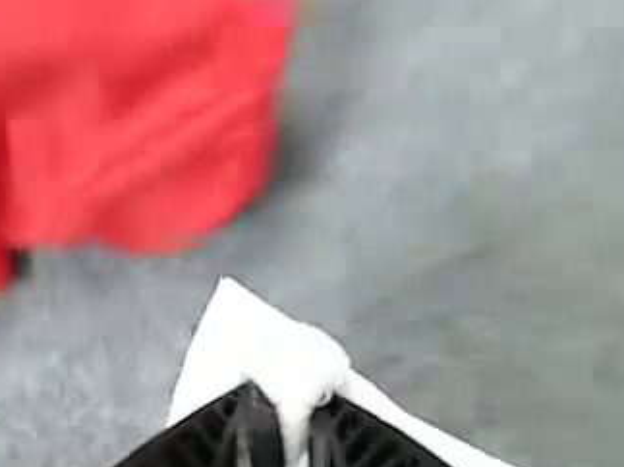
The range from the camera to point (325, 159) is 21.7 cm.
In this image, the depth of point (447, 319) is roughly 22.1 cm.
Measured from the camera, point (267, 186) is 21.7 cm away.
The camera is separated from point (427, 105) by 21.9 cm.
In this photo, of point (292, 62) and point (223, 163), the more distant one is point (292, 62).
The camera sees point (85, 251) at a depth of 21.3 cm.
